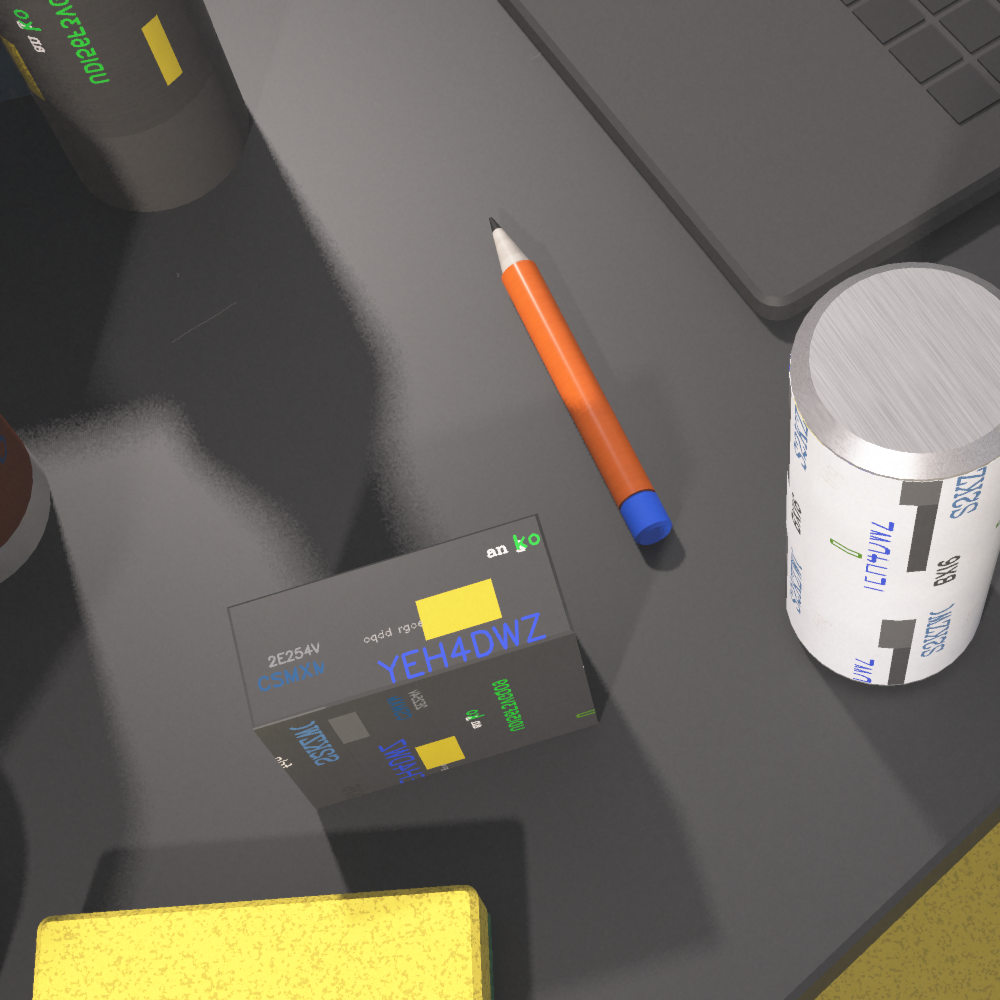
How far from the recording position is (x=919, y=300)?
0.394m

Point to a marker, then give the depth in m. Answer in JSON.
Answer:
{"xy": [581, 393], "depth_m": 0.535}

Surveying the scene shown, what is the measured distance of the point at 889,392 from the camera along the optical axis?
1.266 ft

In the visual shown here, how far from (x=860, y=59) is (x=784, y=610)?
7.15 inches

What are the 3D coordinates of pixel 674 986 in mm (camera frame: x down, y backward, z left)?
(124, -471, -45)

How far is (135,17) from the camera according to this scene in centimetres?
52.4

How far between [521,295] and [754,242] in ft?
0.233

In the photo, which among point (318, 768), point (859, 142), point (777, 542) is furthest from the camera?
point (859, 142)

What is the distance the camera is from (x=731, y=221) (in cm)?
55.3

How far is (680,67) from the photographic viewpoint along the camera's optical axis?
581mm

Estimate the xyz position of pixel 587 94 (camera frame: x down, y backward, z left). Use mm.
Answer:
(-128, -583, -28)

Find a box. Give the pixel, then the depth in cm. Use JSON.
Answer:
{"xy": [413, 663], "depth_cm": 44.3}

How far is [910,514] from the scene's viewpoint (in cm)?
39.6

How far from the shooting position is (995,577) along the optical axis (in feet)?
1.663

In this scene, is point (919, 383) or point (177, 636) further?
point (177, 636)

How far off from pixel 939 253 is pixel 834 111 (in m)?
0.055

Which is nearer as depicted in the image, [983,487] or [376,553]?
[983,487]

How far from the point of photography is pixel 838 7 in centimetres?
58.2

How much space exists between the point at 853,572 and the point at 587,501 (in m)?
0.117
